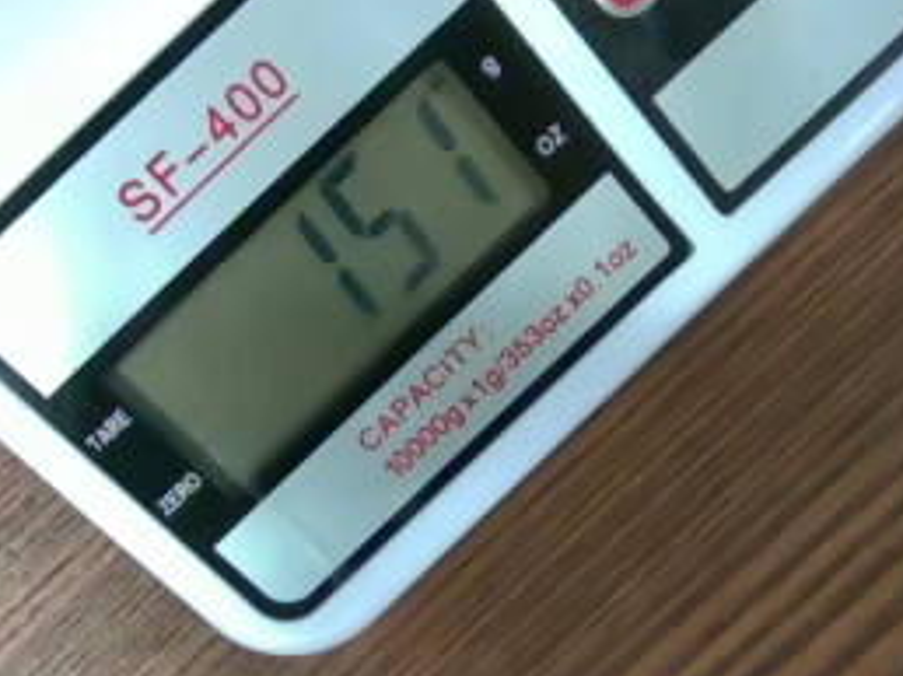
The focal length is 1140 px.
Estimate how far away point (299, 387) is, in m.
0.132
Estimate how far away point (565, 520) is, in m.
0.159
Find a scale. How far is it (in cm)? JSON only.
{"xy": [281, 162], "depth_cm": 12.5}
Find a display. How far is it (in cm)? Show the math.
Location: (404, 208)
Opposite edges: (176, 432), (492, 124)
Span in the image = √((492 - 176)² + (432 - 124)²) = 441 px
Actual span ≈ 5.0 cm
Distance from the camera = focal length · actual span / span in the image = 1140 · 5.0 / 441 = 12.9 cm
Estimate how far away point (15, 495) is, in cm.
14.7
